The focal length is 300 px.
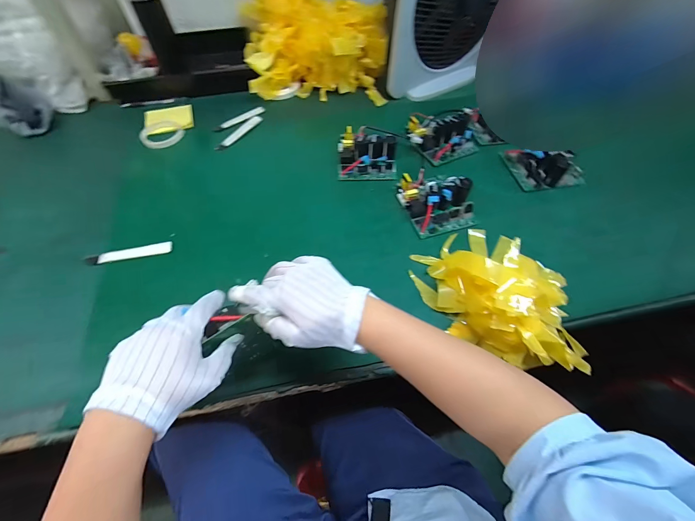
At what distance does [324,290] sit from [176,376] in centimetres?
15.6

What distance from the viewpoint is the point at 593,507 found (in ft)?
0.697

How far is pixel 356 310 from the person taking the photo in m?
0.304

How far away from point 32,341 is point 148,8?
0.727 m

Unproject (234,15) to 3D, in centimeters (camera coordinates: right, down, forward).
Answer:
(-35.3, -76.4, 94.6)

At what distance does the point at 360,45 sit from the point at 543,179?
0.525 m

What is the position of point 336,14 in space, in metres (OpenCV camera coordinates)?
(-0.028, -0.601, 0.741)

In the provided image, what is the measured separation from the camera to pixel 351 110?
2.473 ft

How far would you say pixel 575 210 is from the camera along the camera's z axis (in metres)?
0.656

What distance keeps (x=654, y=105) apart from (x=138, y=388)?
1349mm

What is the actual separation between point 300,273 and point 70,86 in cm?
89.6

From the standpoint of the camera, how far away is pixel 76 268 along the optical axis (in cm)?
53.0

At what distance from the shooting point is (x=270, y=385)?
426 millimetres

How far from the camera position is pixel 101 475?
0.764 ft

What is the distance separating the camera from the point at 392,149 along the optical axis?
2.111 feet

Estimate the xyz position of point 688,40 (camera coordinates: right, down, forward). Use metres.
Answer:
(0.883, -0.570, 0.783)

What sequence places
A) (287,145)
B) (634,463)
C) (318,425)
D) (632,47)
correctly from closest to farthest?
(634,463) → (318,425) → (287,145) → (632,47)

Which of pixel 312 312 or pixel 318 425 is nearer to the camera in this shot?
pixel 312 312

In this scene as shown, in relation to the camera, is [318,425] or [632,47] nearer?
[318,425]

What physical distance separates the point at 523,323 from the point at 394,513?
302mm

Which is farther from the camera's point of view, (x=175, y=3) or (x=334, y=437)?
(x=175, y=3)

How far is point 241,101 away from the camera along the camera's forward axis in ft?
2.633

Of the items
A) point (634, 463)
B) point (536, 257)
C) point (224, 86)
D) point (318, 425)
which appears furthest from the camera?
point (224, 86)
